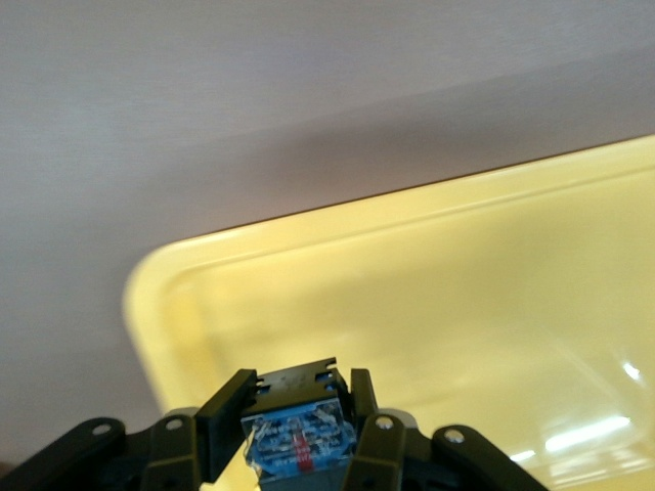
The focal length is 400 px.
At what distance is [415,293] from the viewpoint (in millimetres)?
227

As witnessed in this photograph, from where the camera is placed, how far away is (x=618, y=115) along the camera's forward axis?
0.684 feet

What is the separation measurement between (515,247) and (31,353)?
0.924 feet

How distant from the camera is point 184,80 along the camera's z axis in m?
0.189

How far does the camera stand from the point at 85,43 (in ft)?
0.597

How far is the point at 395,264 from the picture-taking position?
0.727 feet

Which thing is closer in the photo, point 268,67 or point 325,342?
point 268,67

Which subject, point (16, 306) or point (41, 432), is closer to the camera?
point (16, 306)

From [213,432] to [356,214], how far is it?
0.109m

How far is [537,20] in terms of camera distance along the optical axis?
0.193m

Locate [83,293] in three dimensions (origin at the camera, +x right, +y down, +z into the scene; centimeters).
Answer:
(-13.5, 2.5, 21.5)

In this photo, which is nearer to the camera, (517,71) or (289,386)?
(289,386)

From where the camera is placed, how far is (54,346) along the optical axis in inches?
8.77

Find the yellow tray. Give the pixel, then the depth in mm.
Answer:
(461, 286), 228 mm

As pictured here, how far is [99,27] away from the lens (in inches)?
7.11

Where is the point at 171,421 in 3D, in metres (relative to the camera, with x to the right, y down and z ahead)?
(-0.047, 0.052, 0.117)

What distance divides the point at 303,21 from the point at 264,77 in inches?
1.23

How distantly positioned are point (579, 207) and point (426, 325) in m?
0.109
